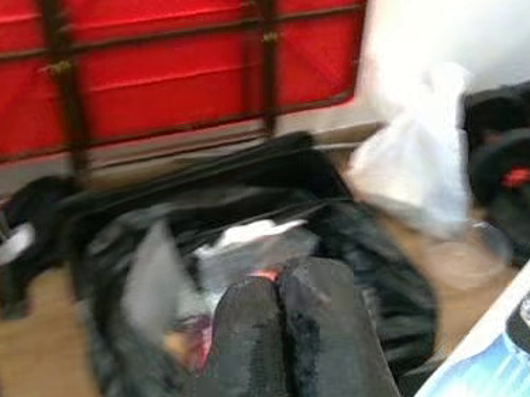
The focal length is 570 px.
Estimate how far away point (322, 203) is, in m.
0.901
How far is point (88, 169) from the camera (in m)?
1.121
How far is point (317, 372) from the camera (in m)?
0.071
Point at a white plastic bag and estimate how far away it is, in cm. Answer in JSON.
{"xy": [424, 148], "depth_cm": 117.6}
